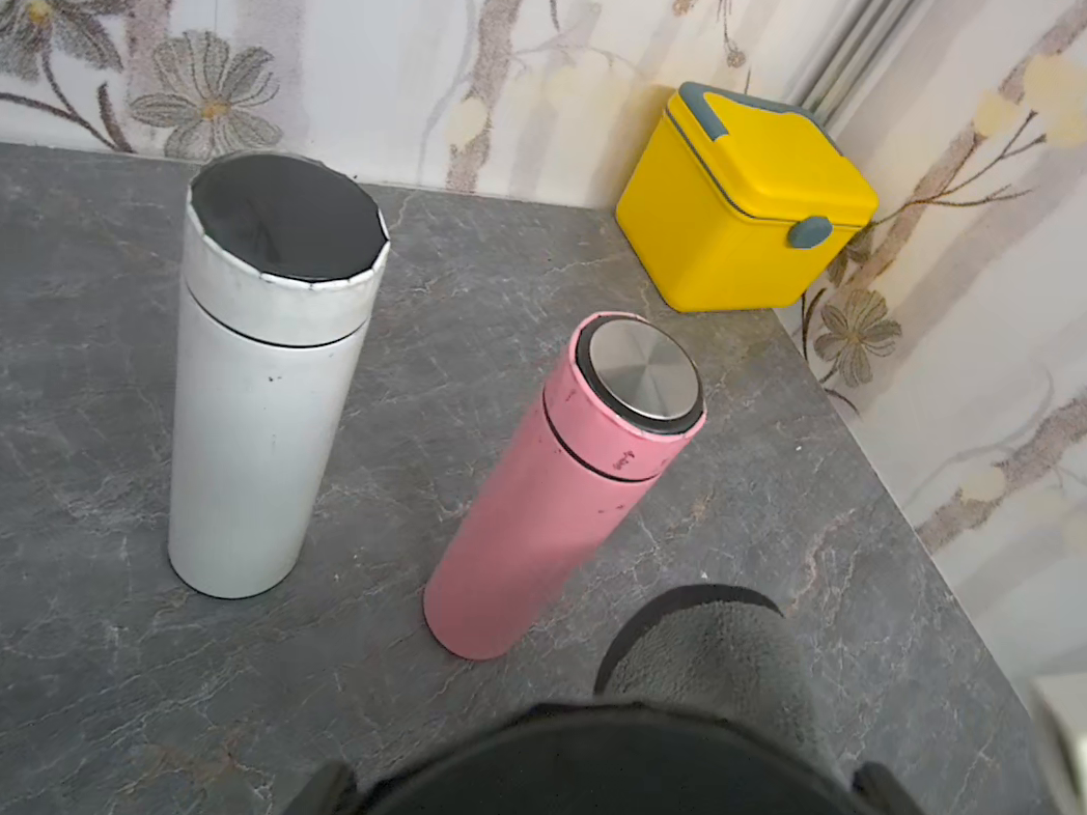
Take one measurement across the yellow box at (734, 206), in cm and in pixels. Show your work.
Physical span ~ 23.3 cm
Edge pixels: (654, 132), (814, 279)
Span in the image = sqrt((814 - 654)**2 + (279 - 132)**2) = 217 px
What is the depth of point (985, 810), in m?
0.534
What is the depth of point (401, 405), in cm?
49.0
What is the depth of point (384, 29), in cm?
55.0
